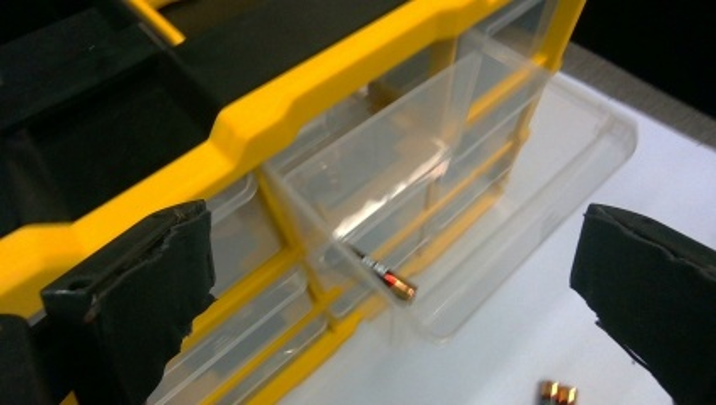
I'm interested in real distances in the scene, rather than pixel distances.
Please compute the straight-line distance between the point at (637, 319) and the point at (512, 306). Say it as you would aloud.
thirty-five centimetres
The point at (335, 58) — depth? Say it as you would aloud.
fourteen centimetres
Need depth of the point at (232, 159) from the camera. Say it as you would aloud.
thirteen centimetres
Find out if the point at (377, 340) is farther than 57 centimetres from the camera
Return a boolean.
false
